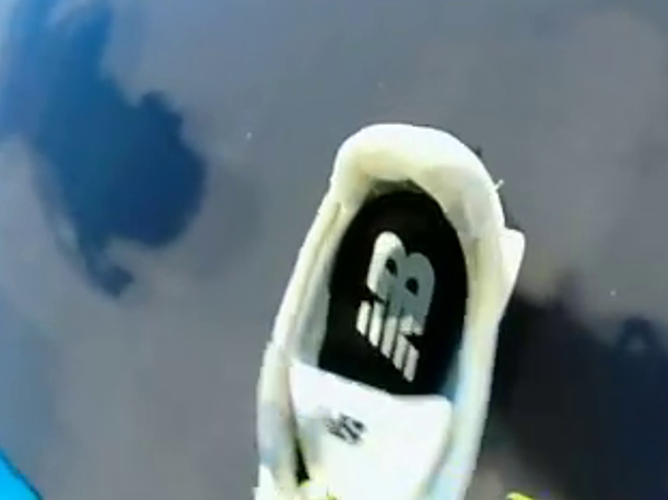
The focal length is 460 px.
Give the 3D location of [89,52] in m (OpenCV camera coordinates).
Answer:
(-0.218, -0.176, 0.327)

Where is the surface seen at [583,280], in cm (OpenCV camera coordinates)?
(12.9, 1.3, 21.1)

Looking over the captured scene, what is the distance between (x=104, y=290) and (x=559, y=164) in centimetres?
29.6

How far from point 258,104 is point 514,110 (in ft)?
0.494

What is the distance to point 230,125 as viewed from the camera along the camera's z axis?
0.274m

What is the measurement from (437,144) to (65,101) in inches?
13.53

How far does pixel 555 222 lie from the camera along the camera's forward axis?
21.9 centimetres

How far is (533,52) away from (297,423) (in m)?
0.235

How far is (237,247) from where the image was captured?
26.2cm

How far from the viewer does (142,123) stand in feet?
0.968

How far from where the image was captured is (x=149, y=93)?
29.8 cm

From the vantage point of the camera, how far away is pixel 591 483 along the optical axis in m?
0.194

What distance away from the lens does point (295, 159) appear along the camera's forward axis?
0.852 feet

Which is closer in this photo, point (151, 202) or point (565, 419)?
point (565, 419)

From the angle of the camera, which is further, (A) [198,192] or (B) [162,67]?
(B) [162,67]

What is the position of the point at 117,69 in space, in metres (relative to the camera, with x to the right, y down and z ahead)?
(-0.176, -0.146, 0.312)

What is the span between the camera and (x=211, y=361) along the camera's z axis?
0.259m

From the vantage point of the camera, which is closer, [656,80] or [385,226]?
[385,226]

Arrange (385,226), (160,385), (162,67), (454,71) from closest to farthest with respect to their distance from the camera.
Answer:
(385,226) < (454,71) < (160,385) < (162,67)

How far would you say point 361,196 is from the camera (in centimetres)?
15.2

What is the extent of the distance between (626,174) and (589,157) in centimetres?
2.3

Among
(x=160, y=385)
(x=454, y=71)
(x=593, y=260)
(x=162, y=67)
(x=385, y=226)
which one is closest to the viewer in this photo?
(x=385, y=226)

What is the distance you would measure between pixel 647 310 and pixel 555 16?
188 millimetres
